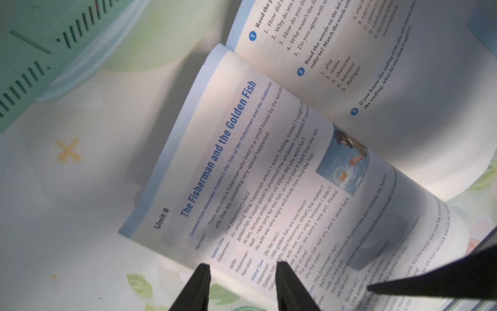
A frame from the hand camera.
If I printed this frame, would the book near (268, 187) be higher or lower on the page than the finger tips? higher
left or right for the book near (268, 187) right
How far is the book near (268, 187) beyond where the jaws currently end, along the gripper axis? around 4.2 centimetres
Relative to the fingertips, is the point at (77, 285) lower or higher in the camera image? lower
